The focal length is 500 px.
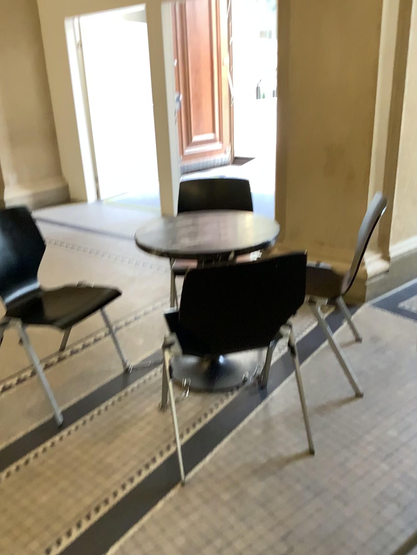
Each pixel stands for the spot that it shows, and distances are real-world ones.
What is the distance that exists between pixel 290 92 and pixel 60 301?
1.86 m

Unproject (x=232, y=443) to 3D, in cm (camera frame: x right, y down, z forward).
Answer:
(9, 66, 196)

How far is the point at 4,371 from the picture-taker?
8.45 feet

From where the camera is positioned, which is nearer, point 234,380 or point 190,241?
point 190,241

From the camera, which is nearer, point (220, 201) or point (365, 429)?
point (365, 429)

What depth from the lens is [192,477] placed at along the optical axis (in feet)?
5.90

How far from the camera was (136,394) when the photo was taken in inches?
90.4

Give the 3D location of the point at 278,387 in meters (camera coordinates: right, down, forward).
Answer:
(0.33, 0.51, 2.29)

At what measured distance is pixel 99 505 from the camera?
5.57 feet

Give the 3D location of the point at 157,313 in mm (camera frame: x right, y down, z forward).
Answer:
(-320, 224, 3129)

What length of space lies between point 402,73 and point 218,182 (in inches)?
47.8

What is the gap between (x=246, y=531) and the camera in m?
1.57

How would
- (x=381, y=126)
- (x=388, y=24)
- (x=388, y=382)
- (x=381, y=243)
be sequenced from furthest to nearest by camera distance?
1. (x=381, y=243)
2. (x=381, y=126)
3. (x=388, y=24)
4. (x=388, y=382)

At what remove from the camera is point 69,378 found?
7.96ft

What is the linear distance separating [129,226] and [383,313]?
279cm

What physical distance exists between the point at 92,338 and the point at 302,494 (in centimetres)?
152

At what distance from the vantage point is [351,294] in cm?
306

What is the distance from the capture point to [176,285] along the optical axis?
2774 millimetres

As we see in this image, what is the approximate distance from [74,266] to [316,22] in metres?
2.47

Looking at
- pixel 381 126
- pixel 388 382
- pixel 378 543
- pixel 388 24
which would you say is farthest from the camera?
pixel 381 126

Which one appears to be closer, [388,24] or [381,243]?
[388,24]

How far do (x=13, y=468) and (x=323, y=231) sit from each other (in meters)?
2.22

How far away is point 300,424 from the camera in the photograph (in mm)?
2052
